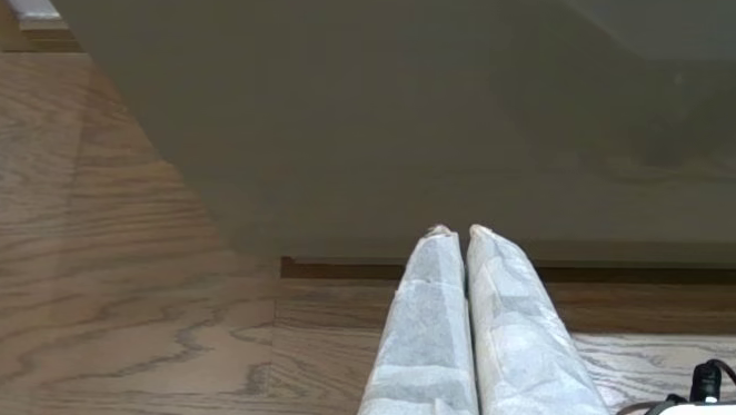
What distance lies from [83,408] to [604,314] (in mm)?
674

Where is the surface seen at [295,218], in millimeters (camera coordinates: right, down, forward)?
(-75, 14, 761)

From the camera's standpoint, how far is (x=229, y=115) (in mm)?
557

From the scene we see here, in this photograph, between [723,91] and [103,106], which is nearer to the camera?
[723,91]

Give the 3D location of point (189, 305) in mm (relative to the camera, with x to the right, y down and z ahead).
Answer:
(-234, 131, 953)

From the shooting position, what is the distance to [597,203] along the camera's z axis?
2.227 ft

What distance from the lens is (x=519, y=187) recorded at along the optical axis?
65.4 cm

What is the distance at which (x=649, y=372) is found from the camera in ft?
2.867

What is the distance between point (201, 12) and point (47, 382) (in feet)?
2.191

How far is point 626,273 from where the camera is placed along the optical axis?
93.1cm

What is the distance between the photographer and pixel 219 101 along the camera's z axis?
1.772 feet

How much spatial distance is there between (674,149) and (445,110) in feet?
0.625

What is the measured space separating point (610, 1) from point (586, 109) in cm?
12.0

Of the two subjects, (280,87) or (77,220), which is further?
(77,220)

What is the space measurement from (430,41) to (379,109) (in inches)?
3.60

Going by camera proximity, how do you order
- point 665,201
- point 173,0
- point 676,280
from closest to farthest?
point 173,0 → point 665,201 → point 676,280

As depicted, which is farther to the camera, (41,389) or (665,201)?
(41,389)

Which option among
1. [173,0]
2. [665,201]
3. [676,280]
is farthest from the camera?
[676,280]

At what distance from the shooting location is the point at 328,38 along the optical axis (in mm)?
461

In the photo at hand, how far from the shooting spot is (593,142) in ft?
1.857

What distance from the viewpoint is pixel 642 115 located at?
0.525 metres

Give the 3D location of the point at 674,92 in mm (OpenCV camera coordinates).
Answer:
(208, -77, 494)

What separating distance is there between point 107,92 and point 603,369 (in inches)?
31.24
